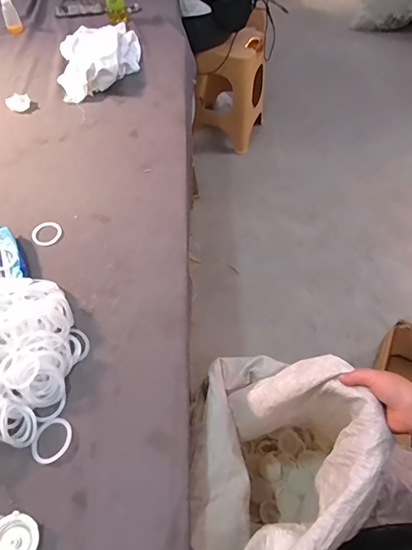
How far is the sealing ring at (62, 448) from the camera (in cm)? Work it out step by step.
Endpoints: (52, 419), (52, 463)
Actual span ≈ 6.2 cm
Apparent span = 463 - 419 = 44 px
Focal length ≈ 410 px
Distance from the camera = focal length × actual span / apparent span = 410 × 6.2 / 44 = 57.8 cm
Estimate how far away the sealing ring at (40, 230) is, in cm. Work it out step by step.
Endpoints: (31, 234), (63, 234)
Actual span ≈ 6.4 cm
Apparent span = 63 - 31 = 32 px
Distance from the camera = focal length × actual span / apparent span = 410 × 6.4 / 32 = 82.0 cm
